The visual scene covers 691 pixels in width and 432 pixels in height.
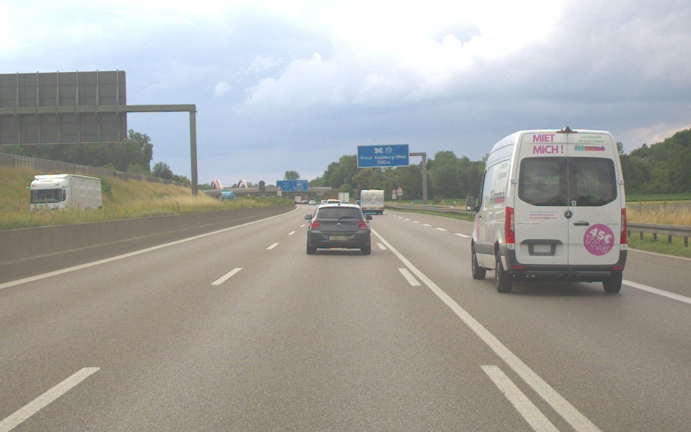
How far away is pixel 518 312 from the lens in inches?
732

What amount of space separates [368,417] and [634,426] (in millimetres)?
1798

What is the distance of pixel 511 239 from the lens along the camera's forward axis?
22587 millimetres

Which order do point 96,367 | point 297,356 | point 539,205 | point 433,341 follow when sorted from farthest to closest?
point 539,205 → point 433,341 → point 297,356 → point 96,367

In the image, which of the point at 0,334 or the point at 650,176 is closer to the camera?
the point at 0,334

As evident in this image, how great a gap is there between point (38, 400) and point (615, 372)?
16.4 ft

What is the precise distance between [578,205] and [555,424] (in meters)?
11.5

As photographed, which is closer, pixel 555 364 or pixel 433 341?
pixel 555 364

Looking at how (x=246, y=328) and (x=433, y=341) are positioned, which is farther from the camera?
(x=246, y=328)

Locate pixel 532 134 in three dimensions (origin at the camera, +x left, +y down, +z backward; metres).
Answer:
(-2.90, -1.26, -21.46)

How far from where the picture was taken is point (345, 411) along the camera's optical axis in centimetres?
999

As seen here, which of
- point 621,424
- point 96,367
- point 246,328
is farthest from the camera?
point 246,328

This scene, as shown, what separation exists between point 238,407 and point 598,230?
37.7 ft

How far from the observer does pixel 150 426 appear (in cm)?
925

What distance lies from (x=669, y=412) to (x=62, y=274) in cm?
1926

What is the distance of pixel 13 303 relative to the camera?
1986cm

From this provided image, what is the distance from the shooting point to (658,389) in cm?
1116

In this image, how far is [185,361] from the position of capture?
1292cm

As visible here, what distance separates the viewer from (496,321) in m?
17.2

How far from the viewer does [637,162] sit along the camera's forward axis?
2067 centimetres

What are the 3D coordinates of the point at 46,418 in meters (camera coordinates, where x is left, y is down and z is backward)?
(2.08, 1.40, -9.64)

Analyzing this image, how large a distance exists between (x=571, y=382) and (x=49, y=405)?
13.9ft

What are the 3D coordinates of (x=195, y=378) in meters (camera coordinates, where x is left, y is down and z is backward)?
(1.27, 1.37, -11.71)
